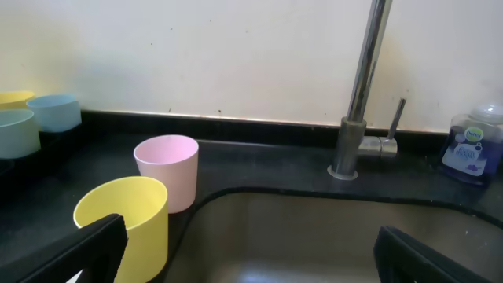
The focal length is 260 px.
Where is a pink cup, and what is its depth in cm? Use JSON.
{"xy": [167, 170], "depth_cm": 29.0}
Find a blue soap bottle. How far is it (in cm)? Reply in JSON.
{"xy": [471, 149], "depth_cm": 42.4}
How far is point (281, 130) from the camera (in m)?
0.495
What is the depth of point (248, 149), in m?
0.492
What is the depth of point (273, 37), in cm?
43.9
